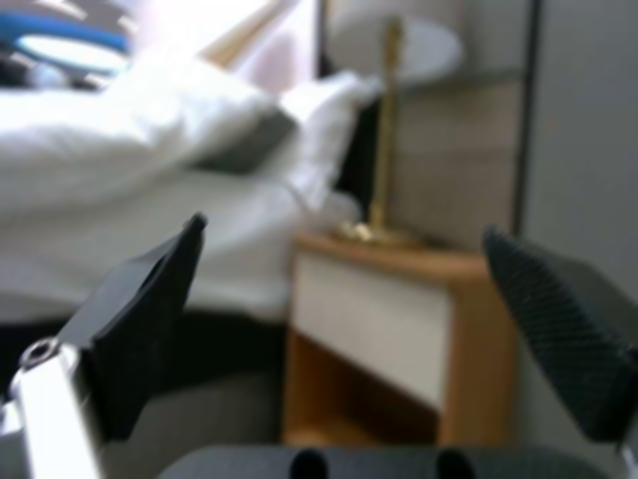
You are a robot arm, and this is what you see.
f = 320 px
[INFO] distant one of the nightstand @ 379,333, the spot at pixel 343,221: The spot at pixel 343,221.
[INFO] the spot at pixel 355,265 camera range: 62.1 cm.
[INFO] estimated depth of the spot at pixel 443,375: 49.4 cm.
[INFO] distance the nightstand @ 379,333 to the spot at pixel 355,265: 10.6 cm.
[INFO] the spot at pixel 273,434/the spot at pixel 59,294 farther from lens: The spot at pixel 273,434.
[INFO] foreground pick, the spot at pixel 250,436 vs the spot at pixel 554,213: The spot at pixel 554,213.
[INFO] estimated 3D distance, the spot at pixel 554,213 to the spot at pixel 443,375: 38.0 cm.
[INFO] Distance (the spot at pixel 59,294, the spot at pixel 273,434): 56.1 cm.
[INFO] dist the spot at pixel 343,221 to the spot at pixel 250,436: 48.1 cm.
